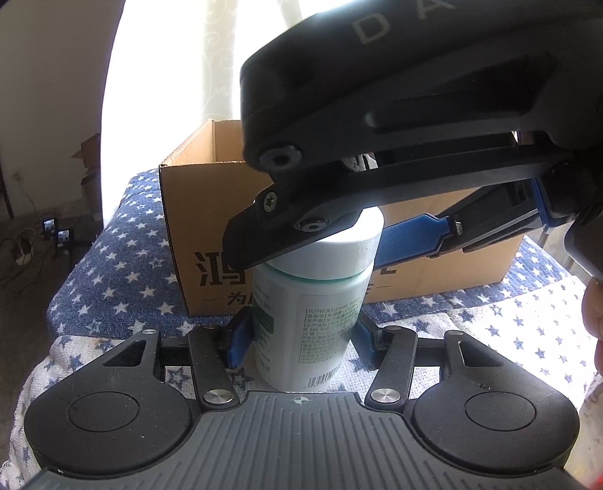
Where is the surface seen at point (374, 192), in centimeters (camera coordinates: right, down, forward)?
(1.7, -1.4, 6.7)

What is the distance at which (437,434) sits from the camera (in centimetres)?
4.7

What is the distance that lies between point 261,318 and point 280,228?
5.1 cm

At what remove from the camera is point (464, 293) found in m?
0.293

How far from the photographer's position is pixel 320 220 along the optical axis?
73 mm

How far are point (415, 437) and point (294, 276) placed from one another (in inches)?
2.52

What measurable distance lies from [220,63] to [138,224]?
484 mm

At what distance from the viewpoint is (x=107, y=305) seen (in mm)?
237

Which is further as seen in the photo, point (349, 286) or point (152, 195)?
point (152, 195)

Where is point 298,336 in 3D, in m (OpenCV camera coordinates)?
(-0.002, 0.034, 0.109)

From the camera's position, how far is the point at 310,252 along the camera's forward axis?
89 mm

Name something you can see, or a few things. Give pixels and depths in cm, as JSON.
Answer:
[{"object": "white pill bottle", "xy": [309, 320], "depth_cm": 10.5}, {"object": "star-patterned cloth", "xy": [113, 271], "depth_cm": 28.1}]

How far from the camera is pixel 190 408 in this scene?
0.058 meters

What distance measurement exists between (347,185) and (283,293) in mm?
49

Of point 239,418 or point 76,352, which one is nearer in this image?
point 239,418

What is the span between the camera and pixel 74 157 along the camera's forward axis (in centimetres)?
142.1

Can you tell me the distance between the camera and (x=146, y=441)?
0.042 metres

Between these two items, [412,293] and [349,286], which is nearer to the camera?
[349,286]
